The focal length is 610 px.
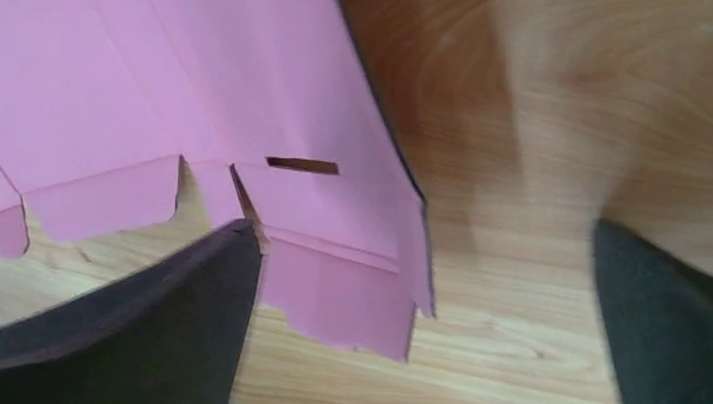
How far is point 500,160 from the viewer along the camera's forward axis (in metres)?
0.149

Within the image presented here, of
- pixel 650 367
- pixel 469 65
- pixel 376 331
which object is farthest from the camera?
pixel 376 331

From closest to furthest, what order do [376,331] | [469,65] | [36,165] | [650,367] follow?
[650,367]
[469,65]
[376,331]
[36,165]

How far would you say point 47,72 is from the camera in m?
0.212

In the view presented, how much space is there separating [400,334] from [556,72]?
8.0cm

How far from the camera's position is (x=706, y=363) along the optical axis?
0.084m

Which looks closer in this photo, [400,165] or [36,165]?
[400,165]

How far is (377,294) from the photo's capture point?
0.566 feet

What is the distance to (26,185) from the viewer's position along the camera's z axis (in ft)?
0.793

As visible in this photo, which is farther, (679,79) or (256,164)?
(256,164)

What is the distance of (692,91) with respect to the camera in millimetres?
114

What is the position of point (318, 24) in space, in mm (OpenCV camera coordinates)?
(-9, -42, 142)

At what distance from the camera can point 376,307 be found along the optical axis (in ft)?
0.564

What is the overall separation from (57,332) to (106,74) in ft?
0.454

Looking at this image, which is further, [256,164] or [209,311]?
[256,164]

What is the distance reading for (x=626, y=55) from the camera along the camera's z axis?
0.117m

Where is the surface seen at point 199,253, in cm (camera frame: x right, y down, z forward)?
(-3.0, 1.0, 12.4)

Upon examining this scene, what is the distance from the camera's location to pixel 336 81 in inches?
5.85

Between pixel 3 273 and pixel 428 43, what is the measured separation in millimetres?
327

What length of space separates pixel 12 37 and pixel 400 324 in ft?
0.517

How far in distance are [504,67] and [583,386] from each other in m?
0.104

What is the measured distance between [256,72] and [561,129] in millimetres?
82

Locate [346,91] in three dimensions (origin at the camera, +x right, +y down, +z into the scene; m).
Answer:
(-0.002, -0.027, 0.148)
